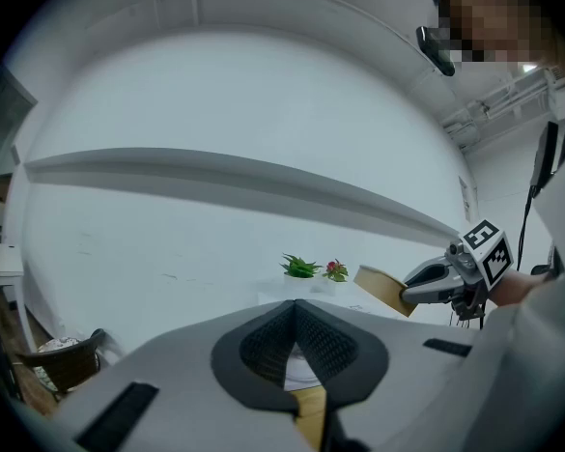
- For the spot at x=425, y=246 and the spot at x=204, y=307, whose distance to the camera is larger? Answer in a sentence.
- Between the spot at x=425, y=246 and the spot at x=204, y=307, the greater distance from the camera belongs to the spot at x=425, y=246.
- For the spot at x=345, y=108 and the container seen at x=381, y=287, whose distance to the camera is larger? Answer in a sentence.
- Between the spot at x=345, y=108 and the container seen at x=381, y=287, the greater distance from the camera belongs to the spot at x=345, y=108.
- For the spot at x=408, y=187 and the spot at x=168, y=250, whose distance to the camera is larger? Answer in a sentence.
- Between the spot at x=408, y=187 and the spot at x=168, y=250, the greater distance from the camera belongs to the spot at x=408, y=187.
